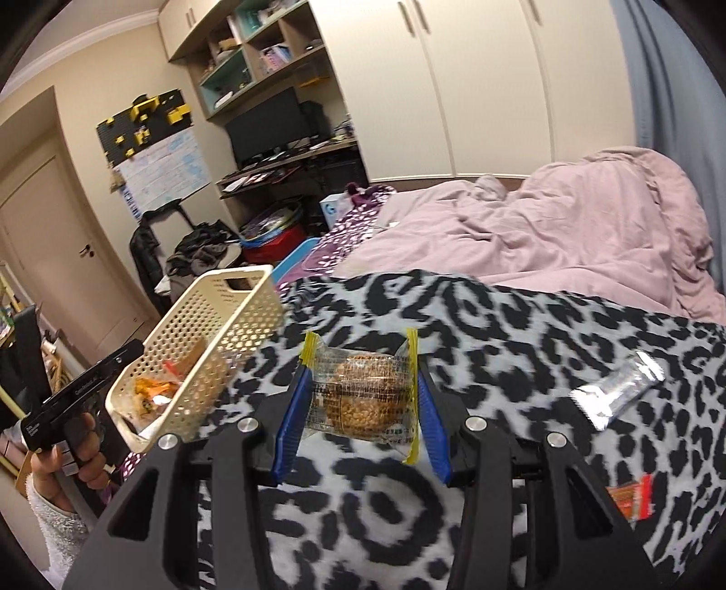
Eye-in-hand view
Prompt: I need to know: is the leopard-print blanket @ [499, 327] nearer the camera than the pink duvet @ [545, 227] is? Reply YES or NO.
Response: YES

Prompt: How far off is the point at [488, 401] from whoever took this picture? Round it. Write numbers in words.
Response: nineteen centimetres

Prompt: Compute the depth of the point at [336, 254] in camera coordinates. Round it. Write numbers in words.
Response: one hundred centimetres

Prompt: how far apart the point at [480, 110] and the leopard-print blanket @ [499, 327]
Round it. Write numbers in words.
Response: one hundred four centimetres

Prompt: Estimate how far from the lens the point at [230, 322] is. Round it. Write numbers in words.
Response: twenty-nine centimetres

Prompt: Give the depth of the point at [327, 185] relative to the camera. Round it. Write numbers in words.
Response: one hundred forty-four centimetres

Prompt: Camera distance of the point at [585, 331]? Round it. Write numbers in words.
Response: twenty centimetres

